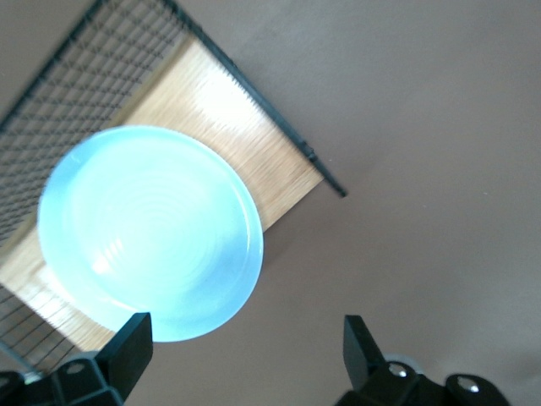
Operator: the depth at the plate seen at <150, 232> (metres)? Digits only.
Robot: 0.277
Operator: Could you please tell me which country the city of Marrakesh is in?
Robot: Morocco
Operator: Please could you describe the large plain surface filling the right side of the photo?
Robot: A smooth, brownish-grey surface
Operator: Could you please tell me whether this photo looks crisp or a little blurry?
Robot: It looks a little soft and blurry.
Operator: At what distance from the camera does the spot at pixel <339, 260> appear (metres)? Digits only.
Robot: 0.448
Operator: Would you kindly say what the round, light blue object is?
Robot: A plate or shallow bowl
